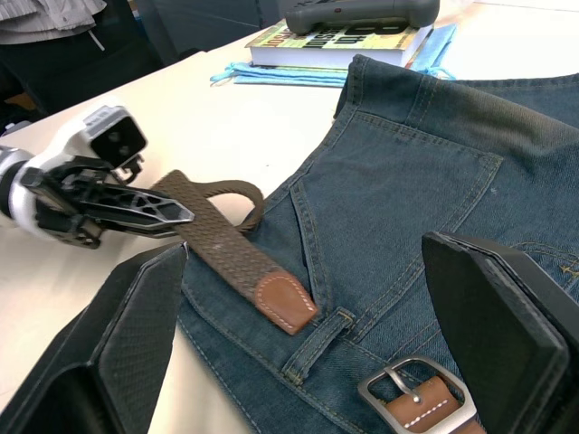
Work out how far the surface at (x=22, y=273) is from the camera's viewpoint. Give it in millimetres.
317mm
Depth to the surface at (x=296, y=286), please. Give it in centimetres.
22.2cm
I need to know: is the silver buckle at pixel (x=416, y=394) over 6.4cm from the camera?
yep
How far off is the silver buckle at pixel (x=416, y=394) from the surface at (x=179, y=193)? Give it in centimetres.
19.4cm
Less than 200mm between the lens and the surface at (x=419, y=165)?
nope
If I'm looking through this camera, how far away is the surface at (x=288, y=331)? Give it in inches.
8.1in
